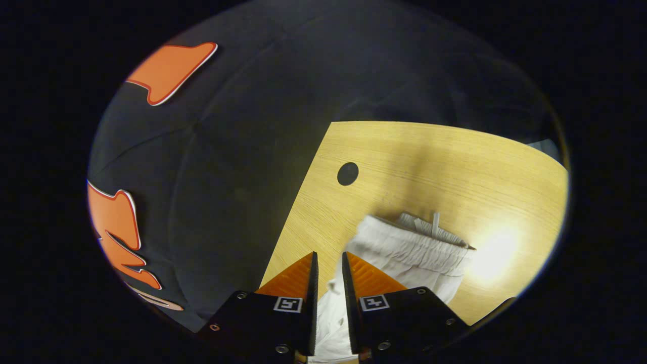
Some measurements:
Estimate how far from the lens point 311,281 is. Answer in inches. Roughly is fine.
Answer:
4
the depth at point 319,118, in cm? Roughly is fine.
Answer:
39
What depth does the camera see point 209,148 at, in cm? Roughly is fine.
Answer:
22
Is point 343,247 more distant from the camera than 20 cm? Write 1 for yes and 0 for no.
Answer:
1
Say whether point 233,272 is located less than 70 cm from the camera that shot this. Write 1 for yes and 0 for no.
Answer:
1
